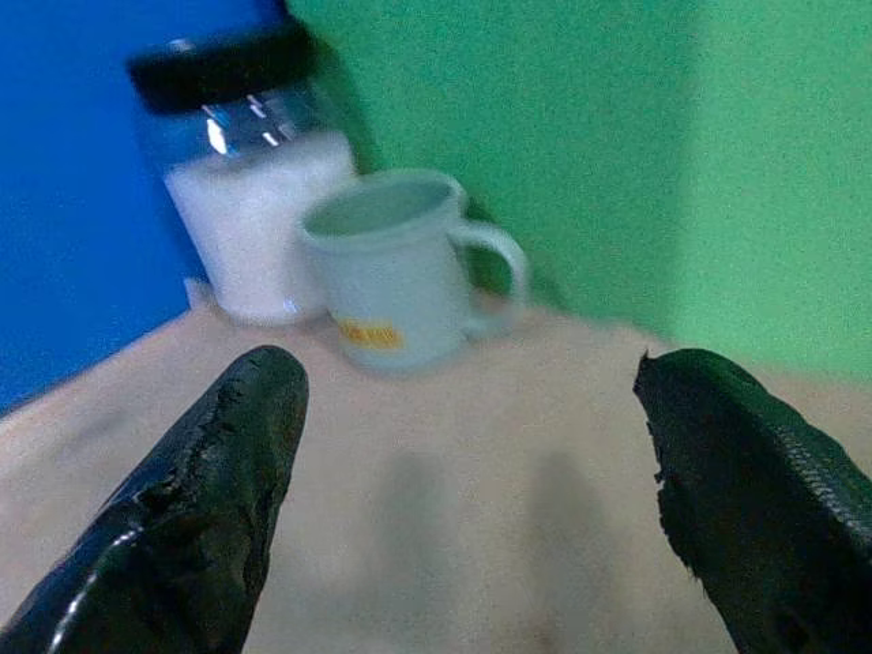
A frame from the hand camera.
1. What's the distance from my viewpoint to the mug seen at 386,241? Reply in plain English.
Seen from the camera, the mug seen at 386,241 lies at a depth of 24.7 cm.
2. Could you tell me the width of the mug seen at 386,241? Reply in plain English.
The true width of the mug seen at 386,241 is 9.3 cm.
